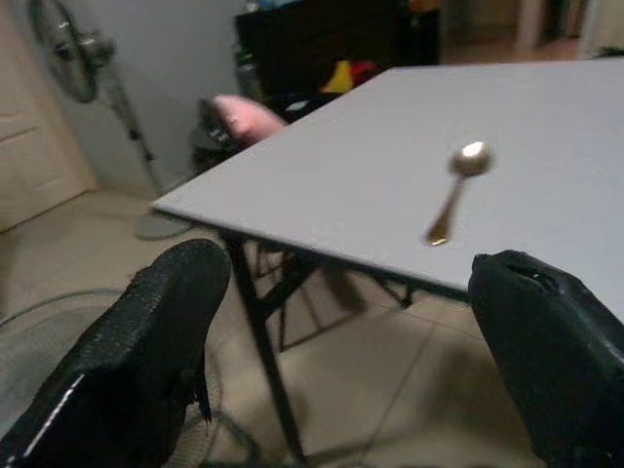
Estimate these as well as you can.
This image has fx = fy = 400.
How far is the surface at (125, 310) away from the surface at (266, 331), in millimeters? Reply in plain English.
Between the surface at (125, 310) and the surface at (266, 331), the distance is 619 mm.
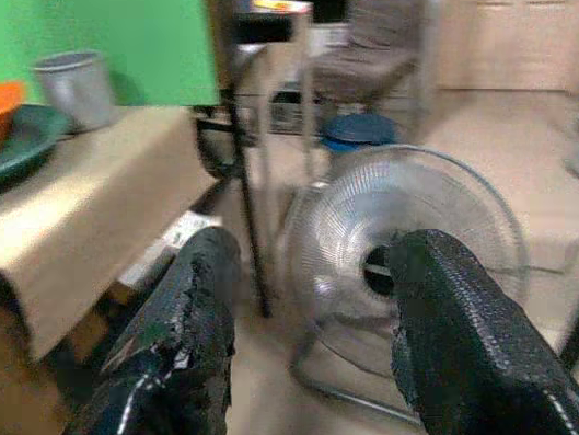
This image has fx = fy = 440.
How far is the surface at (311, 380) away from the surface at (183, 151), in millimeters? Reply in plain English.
Between the surface at (311, 380) and the surface at (183, 151), the distance is 639 mm.
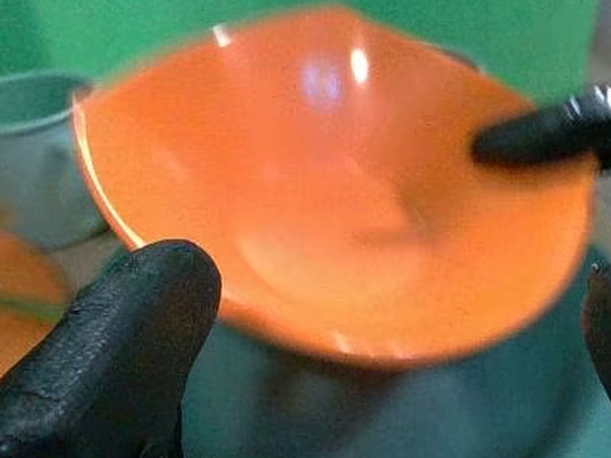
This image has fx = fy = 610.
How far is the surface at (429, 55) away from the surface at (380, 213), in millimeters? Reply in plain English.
Between the surface at (429, 55) and the surface at (380, 213), the distance is 78 mm.
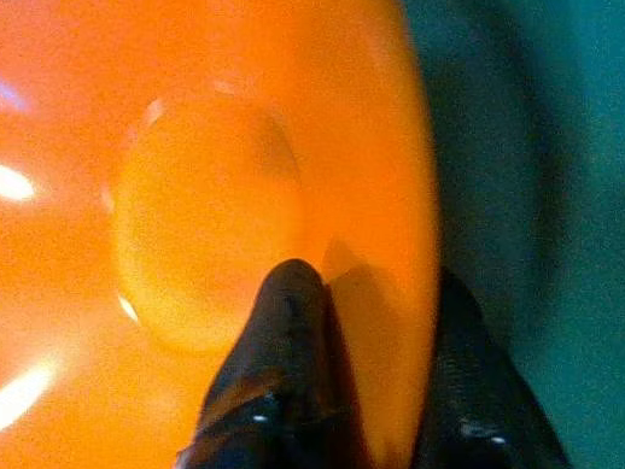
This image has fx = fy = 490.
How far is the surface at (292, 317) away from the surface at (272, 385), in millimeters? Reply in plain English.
Between the surface at (292, 317) and the surface at (272, 385), the distance is 13 mm.
